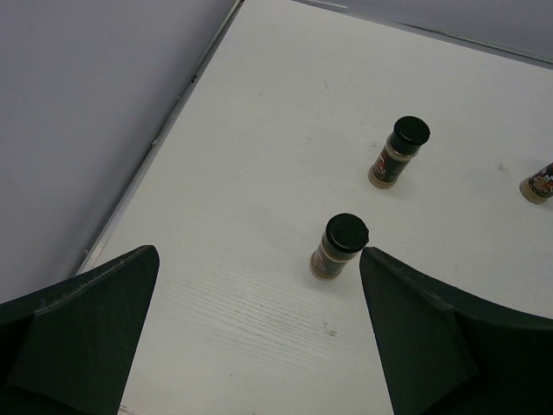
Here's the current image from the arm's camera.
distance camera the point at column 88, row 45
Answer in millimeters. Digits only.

343

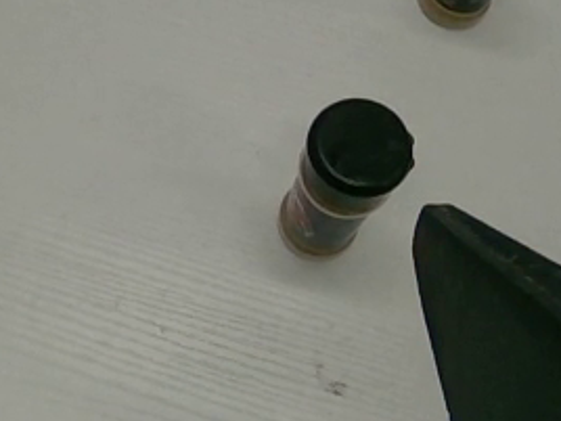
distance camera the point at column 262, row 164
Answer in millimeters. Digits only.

422

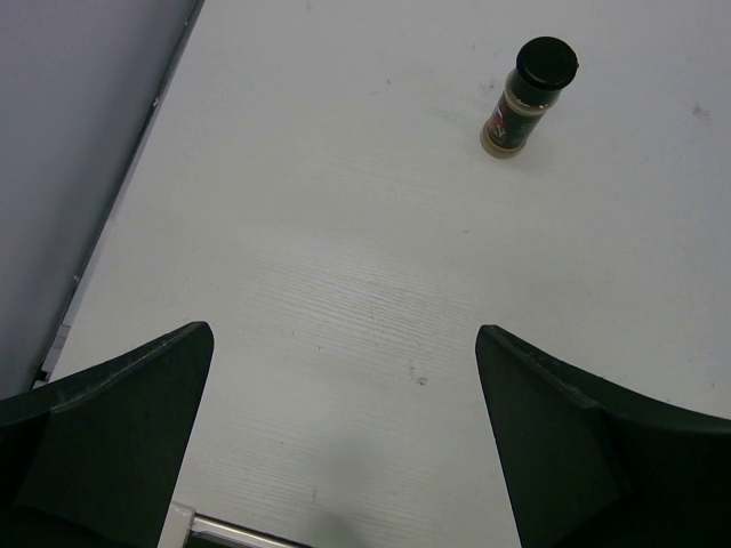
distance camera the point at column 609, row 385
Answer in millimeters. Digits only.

93

